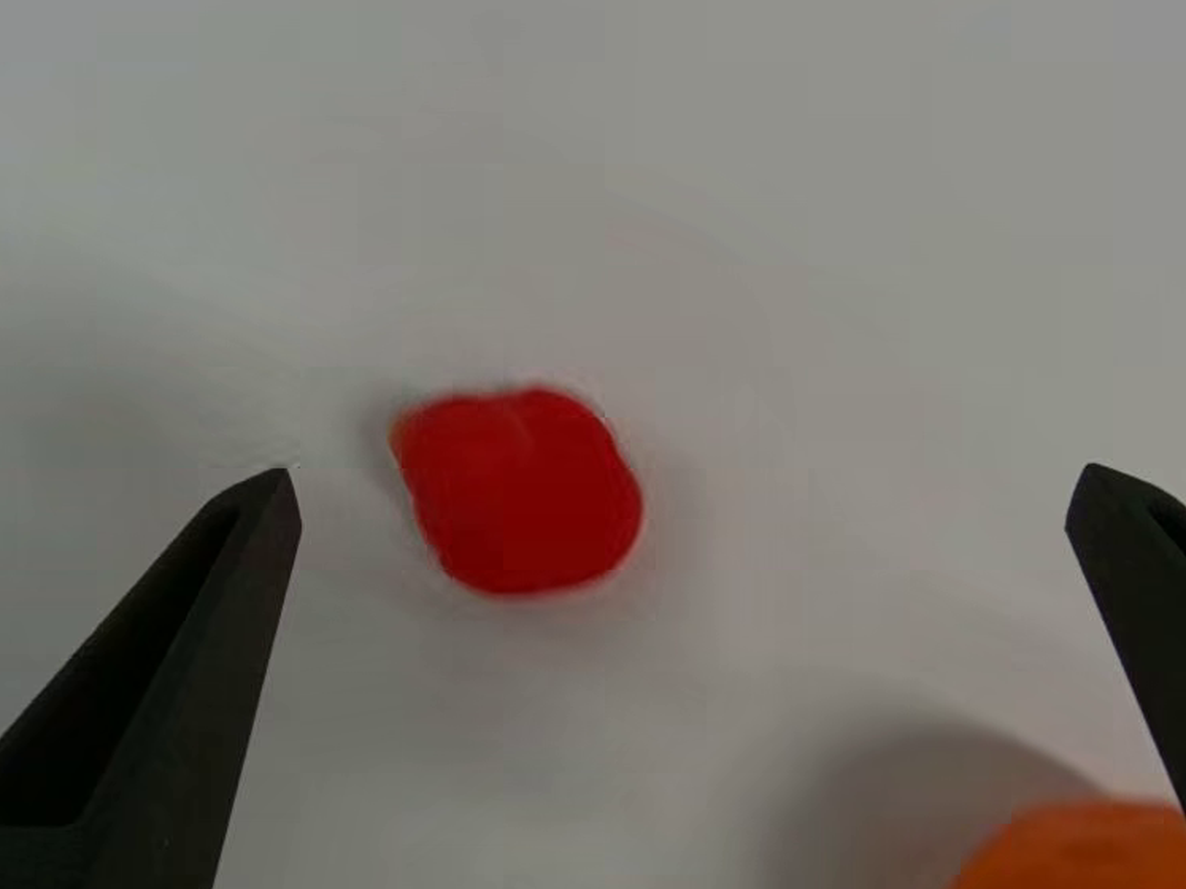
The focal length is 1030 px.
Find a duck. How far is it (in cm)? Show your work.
Pixel: (518, 489)
Endpoints: (417, 523), (623, 454)
Size in the image = sqrt((623 - 417)^2 + (523 - 454)^2) = 217 px
True size: about 4.7 cm
Depth = focal length * true size / size in the image = 1030 * 4.7 / 217 = 22.3 cm
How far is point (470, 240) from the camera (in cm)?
25.0
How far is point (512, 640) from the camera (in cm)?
23.3
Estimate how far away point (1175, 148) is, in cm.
23.4
